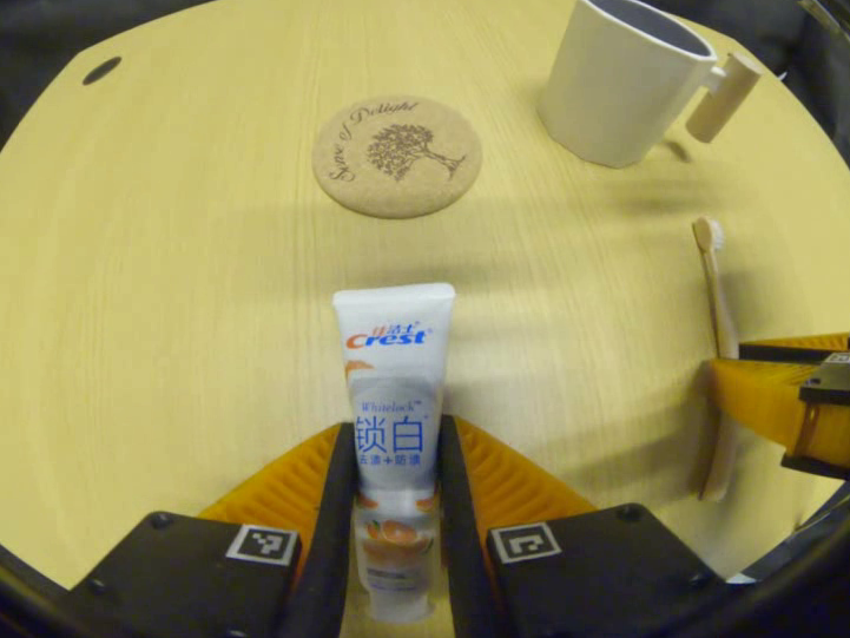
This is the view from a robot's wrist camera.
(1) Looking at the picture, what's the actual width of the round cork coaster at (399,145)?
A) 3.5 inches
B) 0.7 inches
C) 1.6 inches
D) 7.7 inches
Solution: A
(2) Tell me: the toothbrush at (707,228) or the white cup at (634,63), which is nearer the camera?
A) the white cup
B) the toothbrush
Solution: A
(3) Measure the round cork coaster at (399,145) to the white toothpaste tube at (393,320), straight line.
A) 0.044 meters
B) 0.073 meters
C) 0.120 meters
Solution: C
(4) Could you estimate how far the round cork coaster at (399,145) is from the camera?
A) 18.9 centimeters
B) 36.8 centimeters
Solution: A
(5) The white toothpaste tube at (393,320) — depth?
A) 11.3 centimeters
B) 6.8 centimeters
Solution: A
